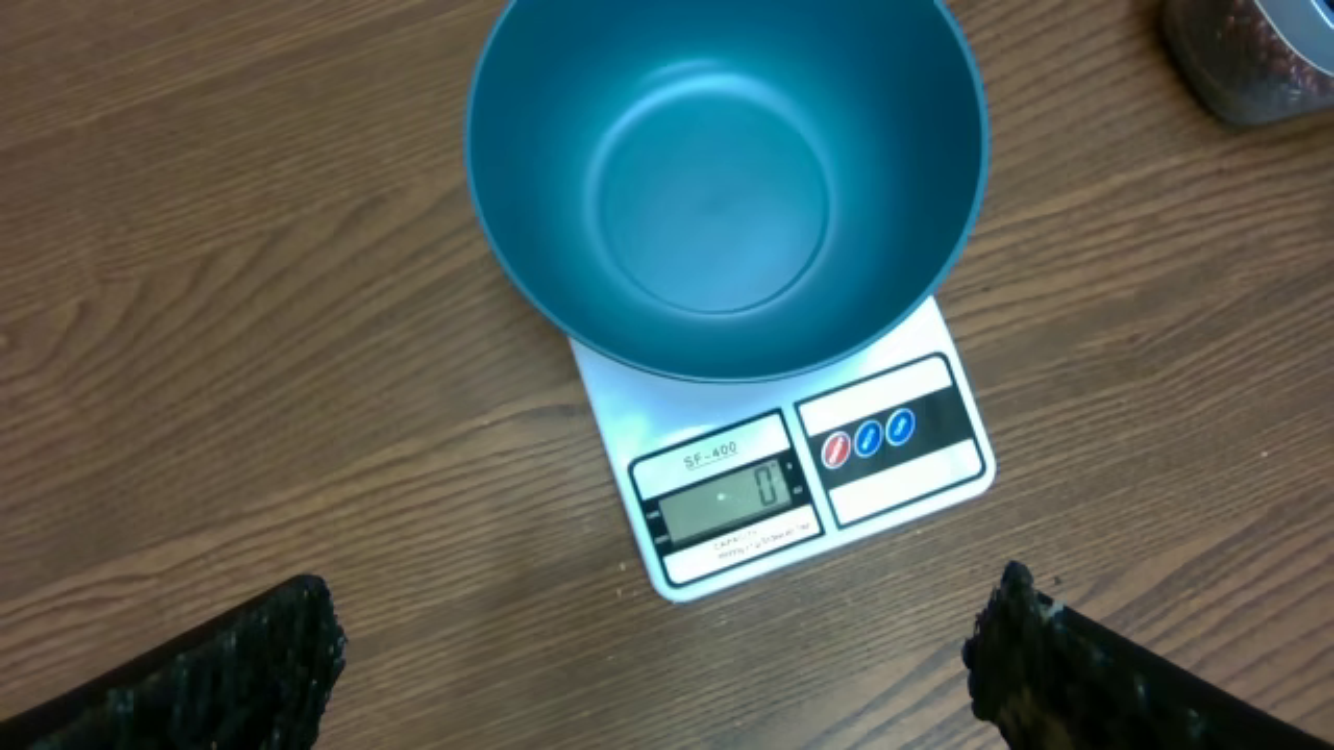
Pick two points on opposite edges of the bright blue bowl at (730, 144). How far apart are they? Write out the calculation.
Actual size ≈ 16.2 cm
Edges: (474, 190), (982, 190)
Size in pixels = 982 - 474 = 508 px
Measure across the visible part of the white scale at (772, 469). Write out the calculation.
Actual size ≈ 15.3 cm
Edges: (615, 478), (959, 363)
Size in pixels = √((959 - 615)² + (478 - 363)²) = 363 px
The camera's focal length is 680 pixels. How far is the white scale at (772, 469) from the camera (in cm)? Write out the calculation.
Depth = focal length × actual size / size in pixels = 680 × 15.3 / 363 = 28.7 cm
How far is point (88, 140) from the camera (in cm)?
33.1
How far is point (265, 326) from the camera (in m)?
0.31
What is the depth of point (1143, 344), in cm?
30.7
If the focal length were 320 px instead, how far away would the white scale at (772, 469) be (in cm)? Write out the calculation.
Depth = focal length × actual size / size in pixels = 320 × 15.3 / 363 = 13.5 cm
